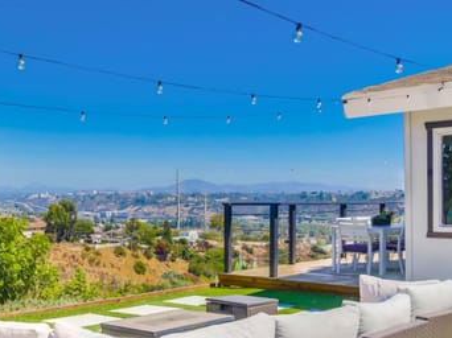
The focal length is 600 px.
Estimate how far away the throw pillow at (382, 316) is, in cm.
366.6
